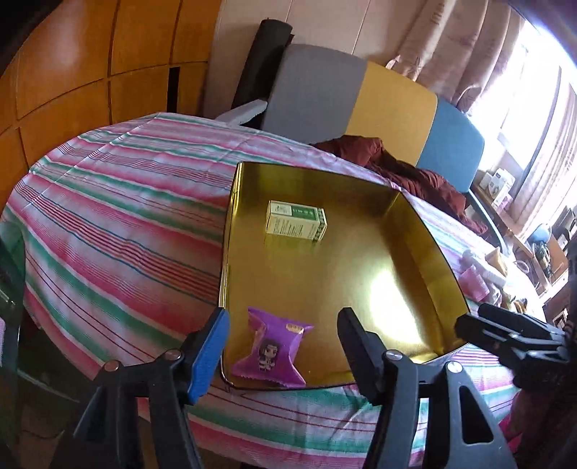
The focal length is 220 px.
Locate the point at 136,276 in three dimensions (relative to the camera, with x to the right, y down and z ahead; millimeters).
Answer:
(-154, 26, 194)

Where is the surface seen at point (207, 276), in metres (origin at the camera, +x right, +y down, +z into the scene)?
(-0.079, 0.025, 0.218)

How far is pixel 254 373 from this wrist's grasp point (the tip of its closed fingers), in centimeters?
5.6

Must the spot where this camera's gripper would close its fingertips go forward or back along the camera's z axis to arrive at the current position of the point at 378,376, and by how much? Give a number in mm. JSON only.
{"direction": "back", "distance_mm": 66}

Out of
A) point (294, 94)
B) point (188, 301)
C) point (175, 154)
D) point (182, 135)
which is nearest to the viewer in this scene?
point (188, 301)

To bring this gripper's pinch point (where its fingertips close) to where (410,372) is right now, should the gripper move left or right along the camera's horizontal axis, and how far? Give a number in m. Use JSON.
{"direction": "right", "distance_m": 0.045}

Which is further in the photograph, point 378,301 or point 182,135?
point 182,135

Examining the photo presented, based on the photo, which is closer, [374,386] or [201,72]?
[374,386]

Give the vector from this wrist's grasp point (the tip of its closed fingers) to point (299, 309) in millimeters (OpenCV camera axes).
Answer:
(16, 22, 84)

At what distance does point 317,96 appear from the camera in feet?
2.618

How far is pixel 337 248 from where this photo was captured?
28.3cm

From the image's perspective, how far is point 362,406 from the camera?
0.508ft

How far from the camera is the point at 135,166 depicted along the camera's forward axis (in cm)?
32.3

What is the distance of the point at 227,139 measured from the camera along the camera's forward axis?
17.61 inches

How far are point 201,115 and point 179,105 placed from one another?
30.0 cm

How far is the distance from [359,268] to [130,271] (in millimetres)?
269

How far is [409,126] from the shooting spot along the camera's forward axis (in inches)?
30.34

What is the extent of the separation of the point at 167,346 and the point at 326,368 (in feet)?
0.465

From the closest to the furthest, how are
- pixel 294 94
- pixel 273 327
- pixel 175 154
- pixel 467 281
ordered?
pixel 273 327, pixel 467 281, pixel 175 154, pixel 294 94

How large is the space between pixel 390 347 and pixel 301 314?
0.347ft

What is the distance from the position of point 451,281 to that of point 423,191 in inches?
17.77

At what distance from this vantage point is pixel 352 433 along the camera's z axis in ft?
0.452

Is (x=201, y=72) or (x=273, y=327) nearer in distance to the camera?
(x=273, y=327)

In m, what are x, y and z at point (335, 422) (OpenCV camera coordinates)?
(0.044, 0.145, 0.144)

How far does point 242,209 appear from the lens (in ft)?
0.965

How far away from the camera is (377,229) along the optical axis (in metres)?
0.331

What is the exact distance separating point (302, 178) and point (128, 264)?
259 millimetres
